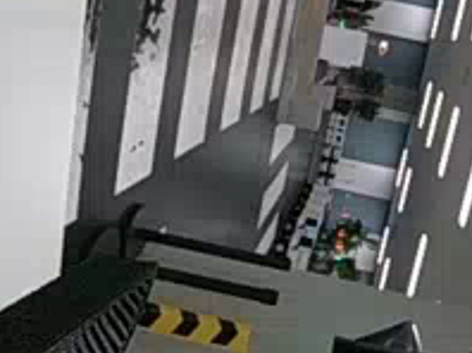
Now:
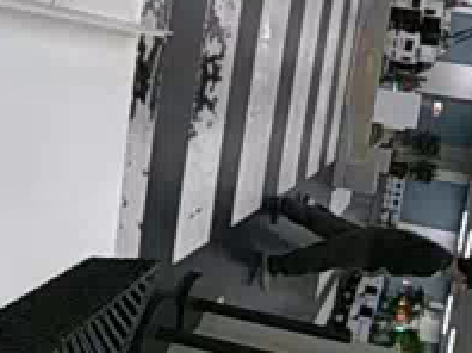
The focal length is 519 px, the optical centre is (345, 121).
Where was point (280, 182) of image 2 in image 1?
[223, 116]
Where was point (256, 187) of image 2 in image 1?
[199, 120]
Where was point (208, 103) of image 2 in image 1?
[151, 36]
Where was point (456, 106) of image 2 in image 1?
[402, 46]
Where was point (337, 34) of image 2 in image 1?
out of view
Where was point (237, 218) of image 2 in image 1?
[180, 151]
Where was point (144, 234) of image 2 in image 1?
[85, 167]
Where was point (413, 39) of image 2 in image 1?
out of view
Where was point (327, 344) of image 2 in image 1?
[268, 272]
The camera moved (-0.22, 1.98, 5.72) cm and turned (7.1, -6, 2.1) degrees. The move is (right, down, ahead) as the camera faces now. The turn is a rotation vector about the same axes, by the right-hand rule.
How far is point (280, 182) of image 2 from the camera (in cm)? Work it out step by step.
In image 1: (223, 116)
Lens distortion: small
Without the rotation = (223, 116) rotated by (-7.1, 6, -2.1) degrees = (280, 184)
Parallax in y = 184 − 182 = 2 px, too small to triangulate
Depth by eye ≈ 416.1 cm
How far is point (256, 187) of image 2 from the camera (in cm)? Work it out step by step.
In image 1: (199, 120)
Lens distortion: small
Without the rotation = (199, 120) rotated by (-7.1, 6, -2.1) degrees = (257, 188)
Parallax in x = 257 − 256 = 1 px, too small to triangulate
Depth by eye ≈ 358.7 cm
